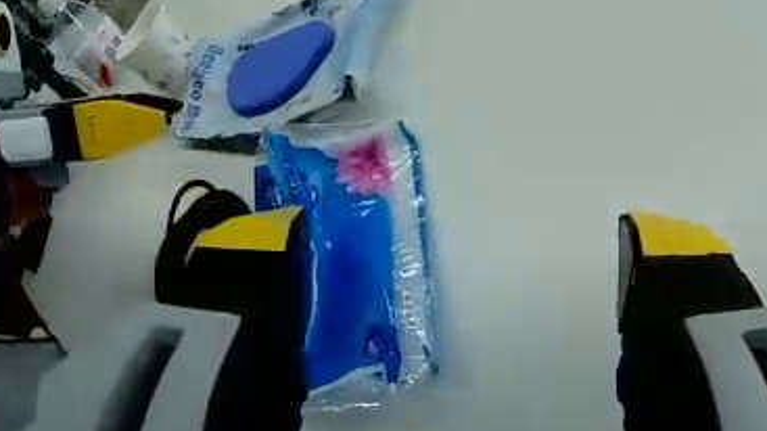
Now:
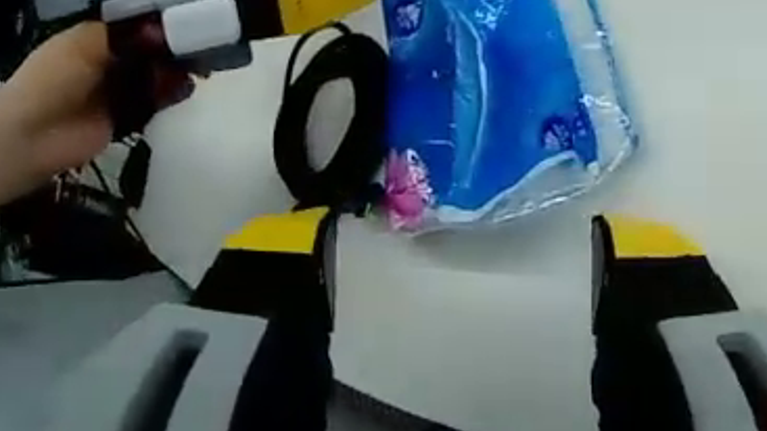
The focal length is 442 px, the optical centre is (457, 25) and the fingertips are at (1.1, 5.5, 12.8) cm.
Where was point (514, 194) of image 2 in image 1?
[334, 390]
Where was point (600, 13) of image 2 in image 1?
[431, 236]
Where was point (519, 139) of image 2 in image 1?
[347, 339]
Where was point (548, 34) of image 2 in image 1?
[387, 248]
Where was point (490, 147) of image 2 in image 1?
[319, 344]
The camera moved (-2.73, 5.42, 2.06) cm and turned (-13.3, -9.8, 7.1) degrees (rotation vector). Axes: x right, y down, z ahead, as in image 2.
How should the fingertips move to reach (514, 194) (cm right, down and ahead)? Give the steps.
Same point in image 1: (334, 390)
Lens distortion: too large to triangulate
Depth ≈ 13.2 cm
Right of the camera ≈ 1.8 cm
Down from the camera ≈ 5.4 cm
From the fingertips = (right, down, depth) - fingertips = (1.8, 5.4, 13.2) - (1.1, 5.5, 12.8) = (0.7, -0.1, 0.4) cm
Between the fingers? yes
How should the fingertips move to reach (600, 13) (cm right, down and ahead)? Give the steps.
Same point in image 1: (431, 236)
Lens distortion: too large to triangulate
Depth ≈ 16.7 cm
Right of the camera ≈ 5.6 cm
Down from the camera ≈ -0.5 cm
From the fingertips = (right, down, depth) - fingertips = (5.6, -0.5, 16.7) - (1.1, 5.5, 12.8) = (4.5, -6.0, 3.9) cm
Between the fingers? no
